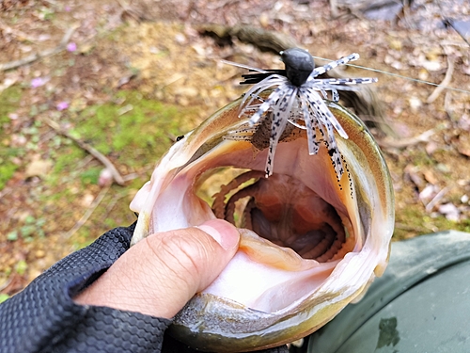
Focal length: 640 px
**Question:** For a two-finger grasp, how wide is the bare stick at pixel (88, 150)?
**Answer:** To fit around the bare stick at pixel (88, 150), the fingers should spread 1.0cm.

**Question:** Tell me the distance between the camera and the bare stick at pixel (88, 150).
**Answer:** The z-distance from the camera to the bare stick at pixel (88, 150) is 101.5cm.

